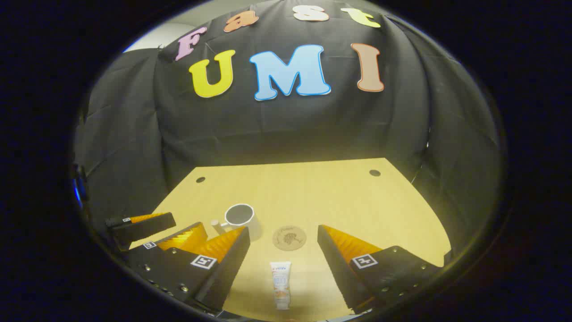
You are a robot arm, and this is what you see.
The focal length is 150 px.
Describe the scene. A fisheye view shows a light wooden table with a mug, a round coaster and a white tube on it. Black and orange gripper fingers reach in from the bottom on both sides. Behind the table hangs a black cloth with colourful letters reading "Fast UMI".
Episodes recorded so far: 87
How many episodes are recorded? 87 episodes
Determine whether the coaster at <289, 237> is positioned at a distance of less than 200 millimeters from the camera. No
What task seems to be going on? It looks like a tabletop handling task, perhaps moving the mug or another small item, though the exact goal isn't clear.
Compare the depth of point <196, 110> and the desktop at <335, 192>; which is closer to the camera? desktop at <335, 192>
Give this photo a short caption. Gripper over a tabletop, fisheye view
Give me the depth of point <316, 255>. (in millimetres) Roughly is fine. 281
